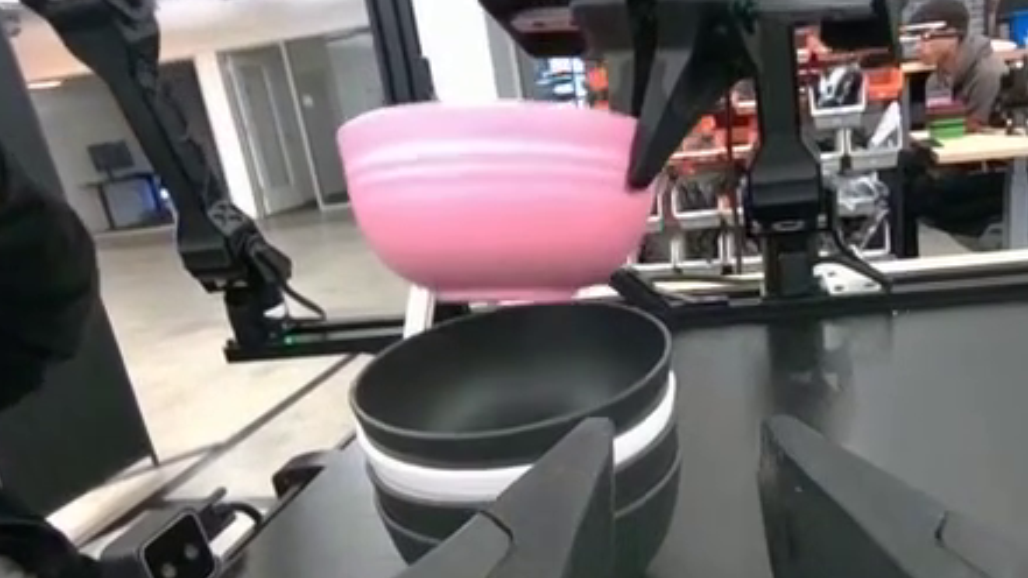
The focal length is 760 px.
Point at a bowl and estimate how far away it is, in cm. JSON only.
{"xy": [493, 185], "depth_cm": 29.1}
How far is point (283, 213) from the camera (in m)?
5.175
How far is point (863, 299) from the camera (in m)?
0.752
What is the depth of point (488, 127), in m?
0.286
